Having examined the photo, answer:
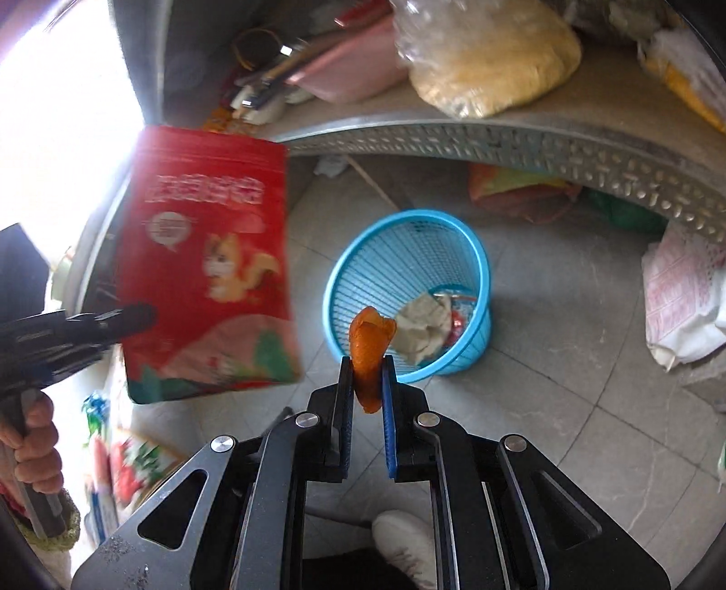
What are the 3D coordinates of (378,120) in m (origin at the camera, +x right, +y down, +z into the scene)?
(0.008, -0.213, 0.284)

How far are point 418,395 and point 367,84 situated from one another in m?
0.37

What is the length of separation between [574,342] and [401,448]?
0.46 metres

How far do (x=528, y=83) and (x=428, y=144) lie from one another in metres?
0.14

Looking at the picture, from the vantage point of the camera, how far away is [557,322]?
16.04 inches

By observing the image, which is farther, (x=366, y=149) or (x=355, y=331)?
(x=366, y=149)

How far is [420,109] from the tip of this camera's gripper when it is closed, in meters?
0.27

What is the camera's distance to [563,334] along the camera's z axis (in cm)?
39.5

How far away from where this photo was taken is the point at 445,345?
1.591 feet

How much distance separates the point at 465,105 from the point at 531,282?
1.211ft

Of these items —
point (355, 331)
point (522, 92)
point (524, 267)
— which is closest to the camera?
point (355, 331)

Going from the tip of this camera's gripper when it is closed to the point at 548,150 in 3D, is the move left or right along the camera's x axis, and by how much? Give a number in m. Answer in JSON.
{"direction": "right", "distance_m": 0.143}

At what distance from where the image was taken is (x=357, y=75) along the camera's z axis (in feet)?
0.89

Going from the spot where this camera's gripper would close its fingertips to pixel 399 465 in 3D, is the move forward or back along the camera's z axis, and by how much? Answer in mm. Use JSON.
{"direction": "back", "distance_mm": 66}

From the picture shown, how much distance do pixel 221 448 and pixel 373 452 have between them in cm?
54.0

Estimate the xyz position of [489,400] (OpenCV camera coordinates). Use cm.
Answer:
(20.5, 17.9, 43.4)

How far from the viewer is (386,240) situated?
1.479ft

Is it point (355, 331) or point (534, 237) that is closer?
point (355, 331)

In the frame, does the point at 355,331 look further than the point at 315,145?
No

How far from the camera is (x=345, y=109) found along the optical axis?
1.149 feet

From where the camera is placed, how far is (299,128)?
0.44m

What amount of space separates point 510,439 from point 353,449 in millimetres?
568

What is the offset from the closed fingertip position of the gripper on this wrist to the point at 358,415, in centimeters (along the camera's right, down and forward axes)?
(-3.0, 22.0, 44.2)

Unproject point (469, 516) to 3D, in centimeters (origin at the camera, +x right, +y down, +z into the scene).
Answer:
(2.0, 4.5, 4.2)

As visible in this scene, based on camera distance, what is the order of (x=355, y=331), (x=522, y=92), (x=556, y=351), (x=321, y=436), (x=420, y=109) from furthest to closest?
(x=556, y=351) → (x=420, y=109) → (x=522, y=92) → (x=355, y=331) → (x=321, y=436)

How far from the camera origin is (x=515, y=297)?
47.0 centimetres

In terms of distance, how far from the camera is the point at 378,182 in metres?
0.52
